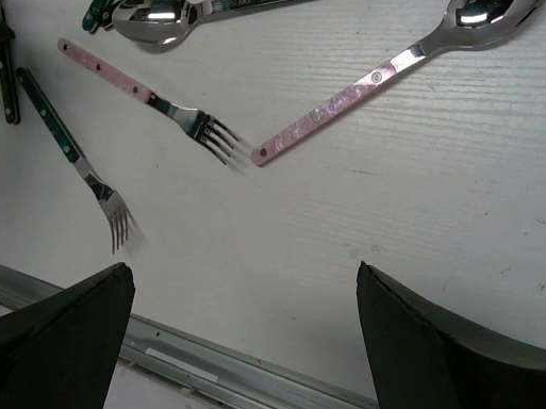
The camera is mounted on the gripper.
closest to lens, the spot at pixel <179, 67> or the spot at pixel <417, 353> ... spot at pixel <417, 353>
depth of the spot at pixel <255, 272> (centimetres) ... 32.0
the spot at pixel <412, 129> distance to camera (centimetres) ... 27.4
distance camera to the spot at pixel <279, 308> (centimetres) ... 31.4
